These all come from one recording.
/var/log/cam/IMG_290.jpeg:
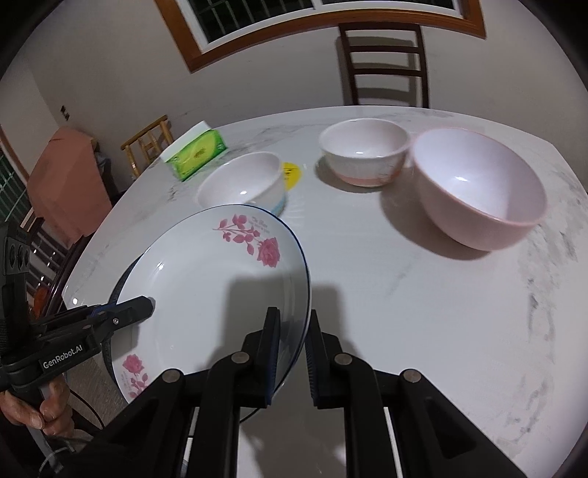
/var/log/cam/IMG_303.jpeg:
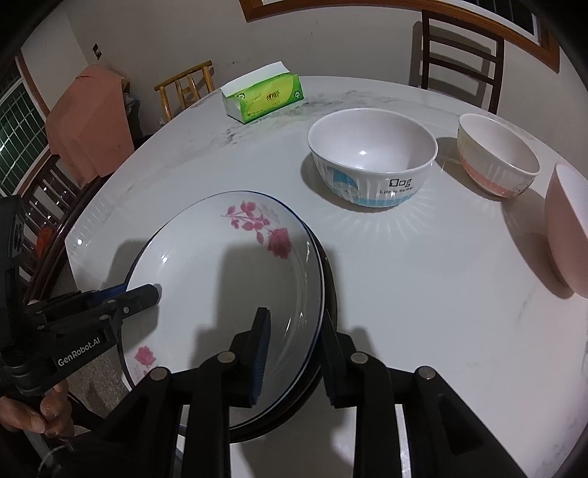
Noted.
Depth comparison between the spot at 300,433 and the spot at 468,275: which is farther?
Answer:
the spot at 468,275
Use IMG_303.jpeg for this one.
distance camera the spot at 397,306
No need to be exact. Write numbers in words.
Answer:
fifteen centimetres
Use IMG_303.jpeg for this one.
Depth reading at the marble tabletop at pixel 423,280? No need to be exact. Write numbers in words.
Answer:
fifteen centimetres
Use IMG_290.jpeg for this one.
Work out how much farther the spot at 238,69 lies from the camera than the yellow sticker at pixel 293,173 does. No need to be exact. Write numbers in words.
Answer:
fifty-two centimetres
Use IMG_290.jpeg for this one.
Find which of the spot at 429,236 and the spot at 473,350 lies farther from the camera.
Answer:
the spot at 429,236
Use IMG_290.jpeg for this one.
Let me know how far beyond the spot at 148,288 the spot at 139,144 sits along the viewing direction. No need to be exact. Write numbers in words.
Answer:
ninety-eight centimetres
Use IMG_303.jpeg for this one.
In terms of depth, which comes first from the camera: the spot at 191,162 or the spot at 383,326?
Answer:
the spot at 383,326
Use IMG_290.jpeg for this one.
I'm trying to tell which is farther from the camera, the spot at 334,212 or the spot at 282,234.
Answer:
the spot at 334,212
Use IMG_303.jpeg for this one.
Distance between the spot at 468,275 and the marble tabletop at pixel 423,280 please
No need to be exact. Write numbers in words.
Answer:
five centimetres
